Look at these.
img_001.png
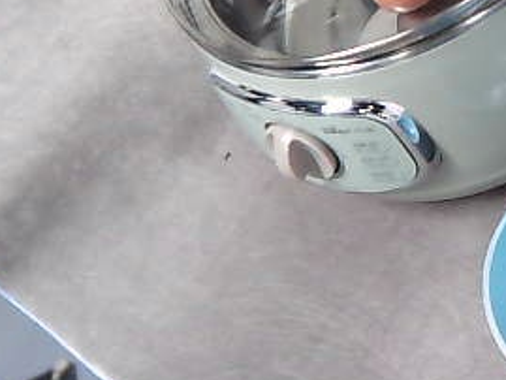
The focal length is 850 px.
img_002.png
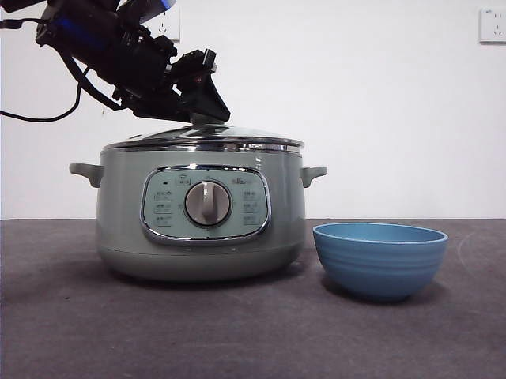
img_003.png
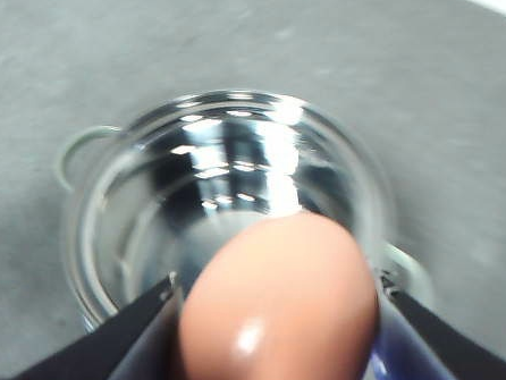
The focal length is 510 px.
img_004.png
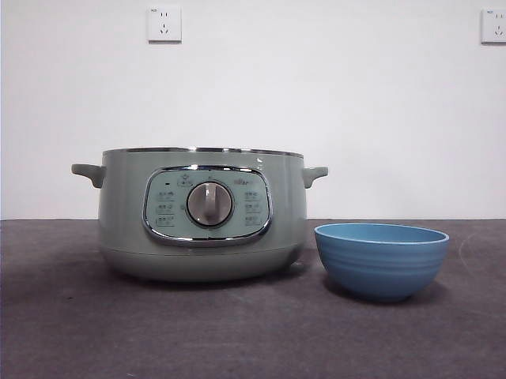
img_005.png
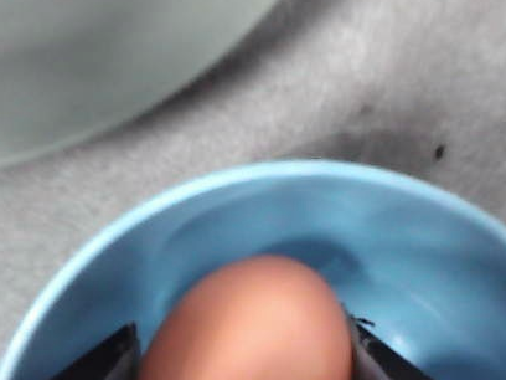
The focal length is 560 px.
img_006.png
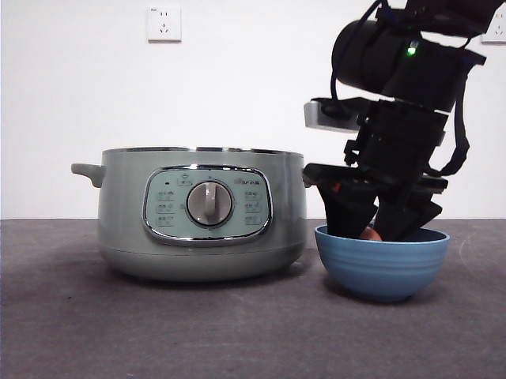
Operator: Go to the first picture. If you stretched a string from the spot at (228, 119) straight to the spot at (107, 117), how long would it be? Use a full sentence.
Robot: Between the spot at (228, 119) and the spot at (107, 117), the distance is 4.1 inches.
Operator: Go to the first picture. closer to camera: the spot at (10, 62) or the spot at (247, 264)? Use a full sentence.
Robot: Comparing the spot at (10, 62) with the spot at (247, 264), the nearer to the camera is the spot at (247, 264).
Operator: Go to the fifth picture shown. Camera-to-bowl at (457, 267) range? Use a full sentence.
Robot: The z-distance from the camera to the bowl at (457, 267) is 4.7 inches.
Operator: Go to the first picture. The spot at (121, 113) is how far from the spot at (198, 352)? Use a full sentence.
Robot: distance from the spot at (198, 352) to the spot at (121, 113) is roughly 8.1 inches
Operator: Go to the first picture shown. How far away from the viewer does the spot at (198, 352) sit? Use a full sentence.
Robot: The spot at (198, 352) is at a depth of 19.2 inches.
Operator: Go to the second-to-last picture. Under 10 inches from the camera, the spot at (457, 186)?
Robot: yes
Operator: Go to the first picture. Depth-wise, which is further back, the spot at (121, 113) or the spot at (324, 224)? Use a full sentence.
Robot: Of the spot at (121, 113) and the spot at (324, 224), the camera is farther from the spot at (121, 113).
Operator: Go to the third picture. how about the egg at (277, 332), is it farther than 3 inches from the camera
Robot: yes
